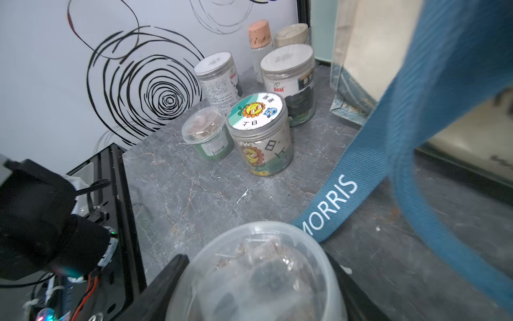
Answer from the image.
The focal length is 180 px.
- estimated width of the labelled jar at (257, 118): 0.078 m
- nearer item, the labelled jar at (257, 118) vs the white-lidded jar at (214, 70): The labelled jar
